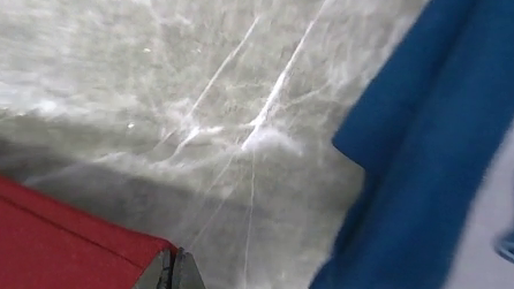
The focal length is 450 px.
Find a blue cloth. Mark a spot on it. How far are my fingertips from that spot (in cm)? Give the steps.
Where the fingertips would meet: at (174, 262), depth ≈ 14.9 cm
Blue cloth: at (425, 130), depth ≈ 14.1 cm
Ahead = object depth - fingertip depth = 14.1 - 14.9 = -0.8 cm
Right of the fingertips ≈ 7.9 cm
Down from the fingertips ≈ -4.2 cm
Straight-line distance = √(ahead² + right² + down²) = √((-0.8)² + 7.9² + (-4.2)²) = 9.0 cm
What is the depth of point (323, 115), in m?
0.173
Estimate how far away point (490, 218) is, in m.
0.148
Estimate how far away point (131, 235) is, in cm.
20.0
